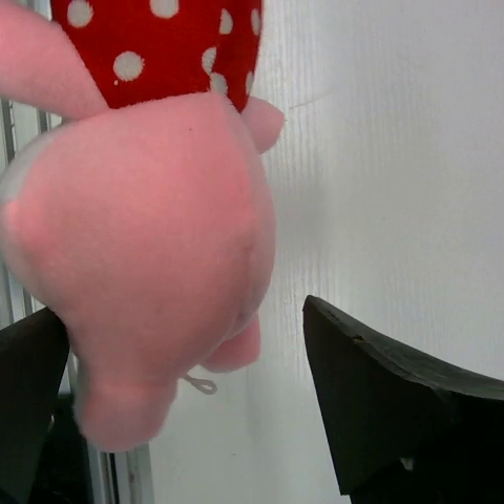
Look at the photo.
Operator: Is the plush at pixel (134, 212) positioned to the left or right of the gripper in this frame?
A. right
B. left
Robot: B
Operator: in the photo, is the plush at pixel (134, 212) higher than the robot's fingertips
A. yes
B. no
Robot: A
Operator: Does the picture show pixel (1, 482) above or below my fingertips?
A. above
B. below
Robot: B
